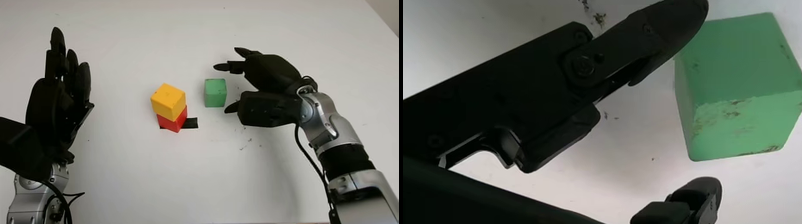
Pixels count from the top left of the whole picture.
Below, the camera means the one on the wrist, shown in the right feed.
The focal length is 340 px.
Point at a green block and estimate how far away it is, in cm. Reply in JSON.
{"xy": [739, 83], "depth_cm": 14.1}
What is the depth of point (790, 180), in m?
0.340
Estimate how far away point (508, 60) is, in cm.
8.1
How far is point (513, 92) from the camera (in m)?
0.081
